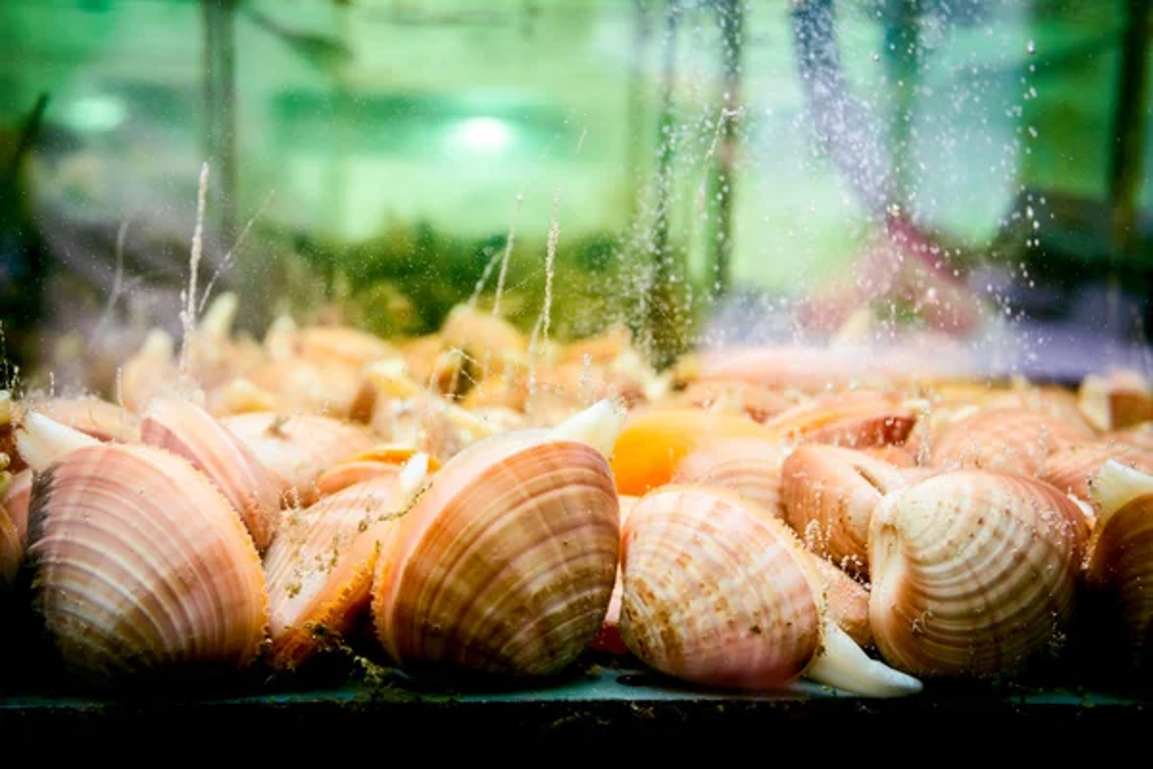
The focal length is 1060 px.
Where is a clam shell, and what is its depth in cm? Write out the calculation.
Position in the image: (502, 560)
Endpoints: (402, 664), (602, 456)
Apparent span = √((602 - 402)² + (664 - 456)²) = 289 px
Real span ≈ 7.5 cm
Distance = focal length · real span / apparent span = 1060 · 7.5 / 289 = 27.5 cm
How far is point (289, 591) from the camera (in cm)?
29.0
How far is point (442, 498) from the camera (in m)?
0.279
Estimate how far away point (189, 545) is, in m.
0.274
